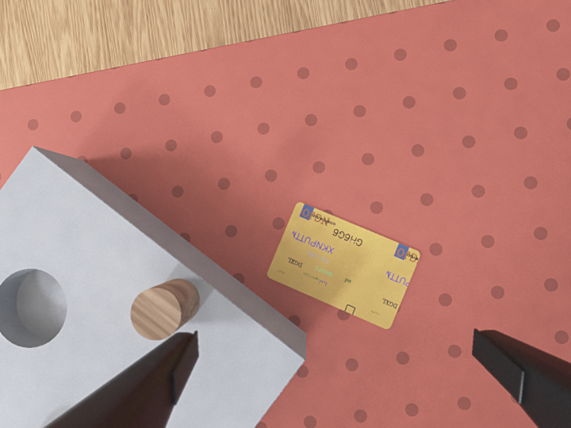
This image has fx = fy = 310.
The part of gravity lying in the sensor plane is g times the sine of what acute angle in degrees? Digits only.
5
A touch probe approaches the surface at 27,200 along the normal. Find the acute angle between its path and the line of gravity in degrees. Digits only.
0
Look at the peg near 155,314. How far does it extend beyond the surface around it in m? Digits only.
0.026
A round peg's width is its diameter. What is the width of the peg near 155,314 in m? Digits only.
0.024
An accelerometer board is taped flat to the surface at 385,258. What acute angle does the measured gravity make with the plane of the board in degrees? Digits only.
90
